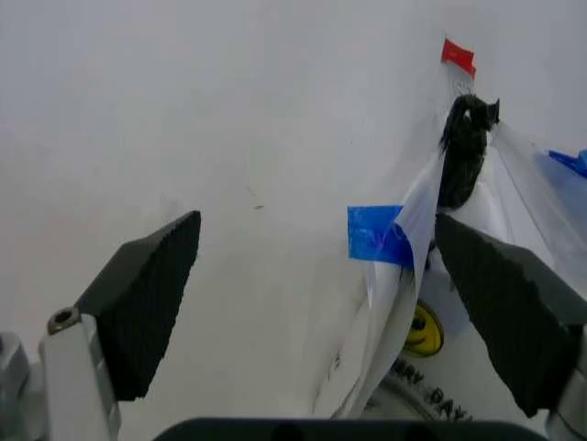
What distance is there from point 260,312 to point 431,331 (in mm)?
260

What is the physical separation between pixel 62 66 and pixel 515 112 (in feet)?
2.177

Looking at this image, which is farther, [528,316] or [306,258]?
[306,258]

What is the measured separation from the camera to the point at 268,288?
453 millimetres

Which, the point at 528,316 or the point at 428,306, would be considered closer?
the point at 528,316

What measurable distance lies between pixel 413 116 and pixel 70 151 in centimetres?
48.5

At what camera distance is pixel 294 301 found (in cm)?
46.1

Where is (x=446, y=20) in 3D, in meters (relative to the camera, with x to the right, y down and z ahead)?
(0.232, -0.226, 0.442)

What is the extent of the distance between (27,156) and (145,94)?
0.162 meters

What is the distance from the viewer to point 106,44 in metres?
0.378

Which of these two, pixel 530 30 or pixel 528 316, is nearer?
pixel 528 316

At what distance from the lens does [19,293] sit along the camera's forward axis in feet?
1.315

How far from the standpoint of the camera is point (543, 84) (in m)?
0.481

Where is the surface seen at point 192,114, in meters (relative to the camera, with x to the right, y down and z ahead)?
(-0.136, -0.110, 0.406)

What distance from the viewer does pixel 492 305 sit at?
94mm

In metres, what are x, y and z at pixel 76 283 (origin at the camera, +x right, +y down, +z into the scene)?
(-0.299, 0.064, 0.410)

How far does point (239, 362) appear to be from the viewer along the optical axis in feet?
1.510

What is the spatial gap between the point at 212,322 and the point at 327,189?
0.229m

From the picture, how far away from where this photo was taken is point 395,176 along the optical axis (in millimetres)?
462

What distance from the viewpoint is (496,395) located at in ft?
1.343

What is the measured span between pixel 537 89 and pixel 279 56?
0.423m
